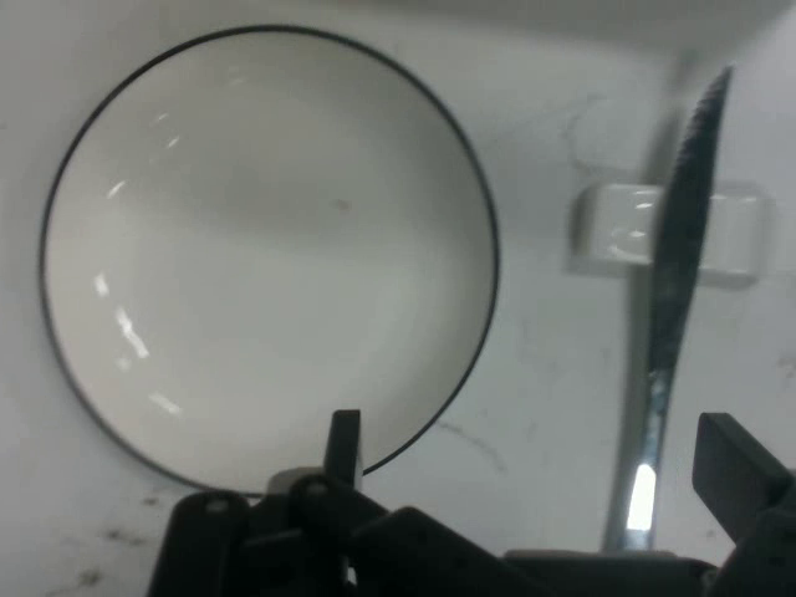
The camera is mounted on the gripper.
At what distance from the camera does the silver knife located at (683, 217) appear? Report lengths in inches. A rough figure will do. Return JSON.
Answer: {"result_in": 11}
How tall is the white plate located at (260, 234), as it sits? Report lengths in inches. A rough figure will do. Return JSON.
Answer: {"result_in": 1}
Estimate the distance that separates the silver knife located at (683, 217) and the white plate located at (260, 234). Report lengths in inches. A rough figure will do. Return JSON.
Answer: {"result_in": 6}
